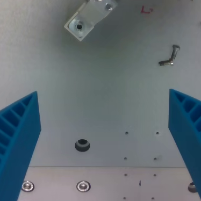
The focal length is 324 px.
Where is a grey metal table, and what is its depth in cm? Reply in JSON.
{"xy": [104, 99], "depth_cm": 30.0}
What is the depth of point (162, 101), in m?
0.30
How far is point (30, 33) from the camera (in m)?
0.27
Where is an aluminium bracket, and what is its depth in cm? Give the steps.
Position in the image: (91, 13)
Opposite edges: (81, 5), (97, 22)
Size in pixels = sqrt((97 - 81)**2 + (22 - 5)**2) = 23 px
Actual size ~ 1.8 cm
Distance from the camera = focal length * actual size / size in pixels = 324 * 1.8 / 23 = 25.4 cm
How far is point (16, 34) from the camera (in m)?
0.27
